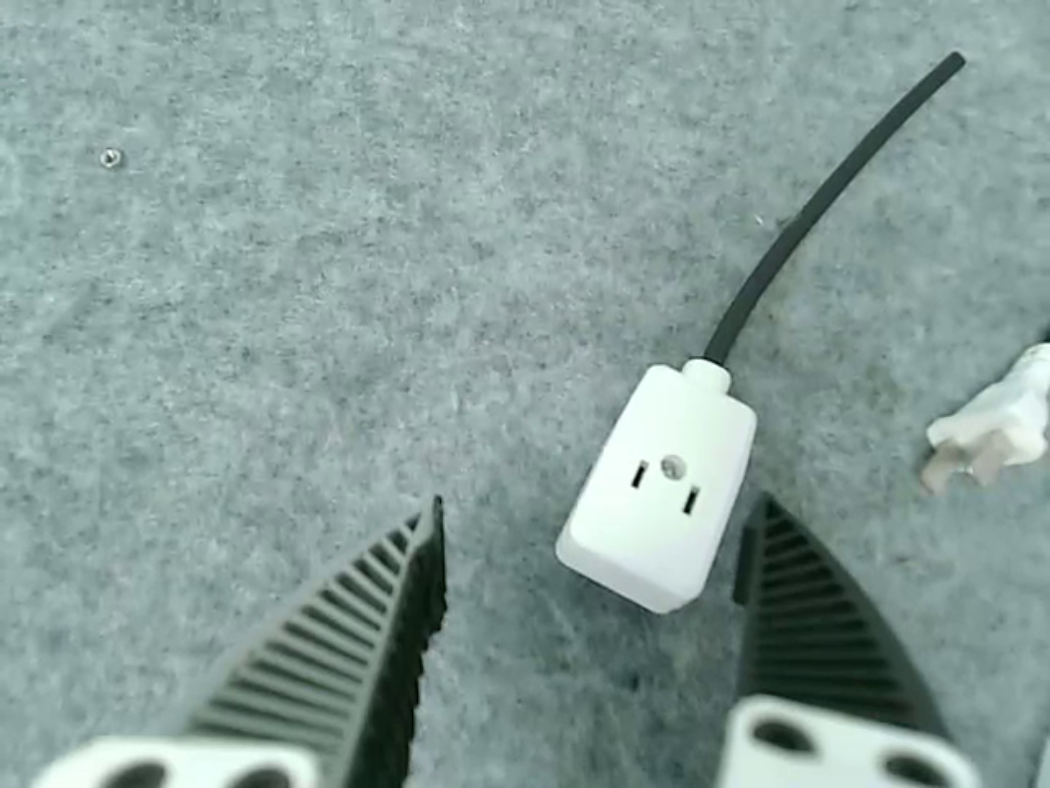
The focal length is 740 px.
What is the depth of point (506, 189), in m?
0.201
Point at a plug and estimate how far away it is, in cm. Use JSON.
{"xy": [643, 532], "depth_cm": 14.9}
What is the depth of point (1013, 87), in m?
0.225
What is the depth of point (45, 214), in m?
0.190
